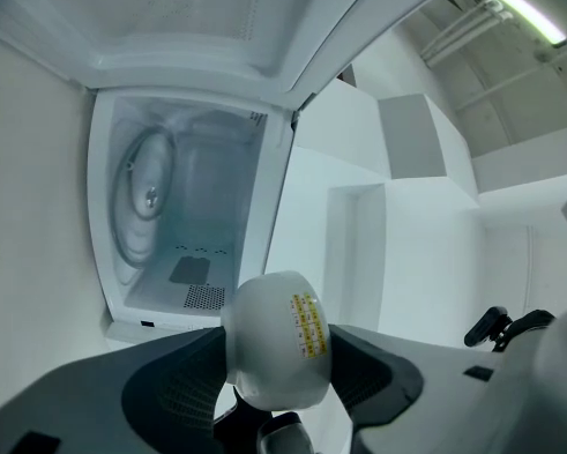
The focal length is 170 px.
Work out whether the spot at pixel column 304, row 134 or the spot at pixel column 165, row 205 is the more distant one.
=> The spot at pixel column 304, row 134 is more distant.
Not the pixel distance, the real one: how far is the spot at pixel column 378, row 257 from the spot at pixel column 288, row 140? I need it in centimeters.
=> 53.1 cm or so.
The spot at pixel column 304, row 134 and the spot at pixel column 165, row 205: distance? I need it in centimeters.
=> The distance is about 38.6 cm.
